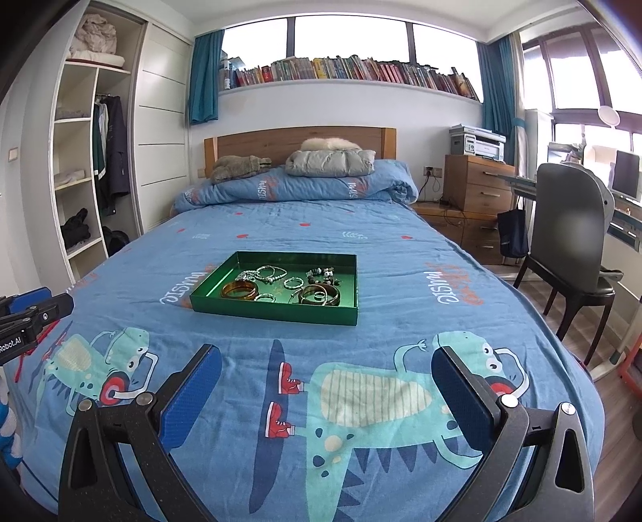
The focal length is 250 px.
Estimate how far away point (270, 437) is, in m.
0.216
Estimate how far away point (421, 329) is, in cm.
36.5
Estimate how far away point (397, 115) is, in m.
1.630
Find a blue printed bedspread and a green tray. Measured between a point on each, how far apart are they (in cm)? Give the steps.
Blue printed bedspread: pixel (319, 423), depth ≈ 23.7 cm
Green tray: pixel (206, 298), depth ≈ 39.2 cm
Offset across the image ≈ 23.6 cm
Depth offset = 39.2 - 23.7 = 15.5 cm
Total distance = √(offset across the image² + depth offset²) = √(23.6² + 15.5²) = 28.2 cm
